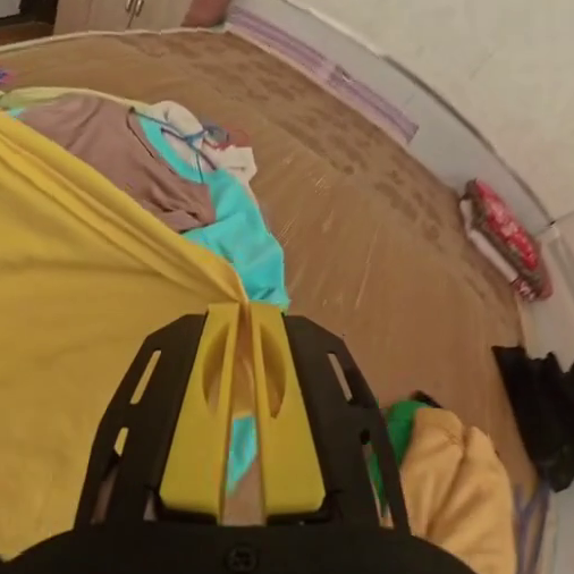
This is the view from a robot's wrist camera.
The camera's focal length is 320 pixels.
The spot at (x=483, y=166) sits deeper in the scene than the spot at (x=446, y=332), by 2.6 feet.
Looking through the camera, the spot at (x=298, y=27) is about 4.6 feet away.
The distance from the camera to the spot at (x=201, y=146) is 1.9 feet.
